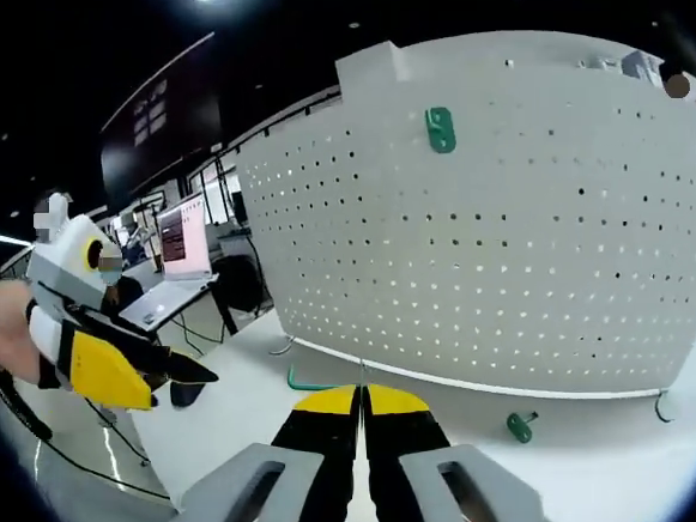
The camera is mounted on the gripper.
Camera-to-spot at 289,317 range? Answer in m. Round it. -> 0.47
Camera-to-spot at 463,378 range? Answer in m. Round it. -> 0.29
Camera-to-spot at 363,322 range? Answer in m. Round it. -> 0.35
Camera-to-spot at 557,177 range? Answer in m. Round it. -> 0.15
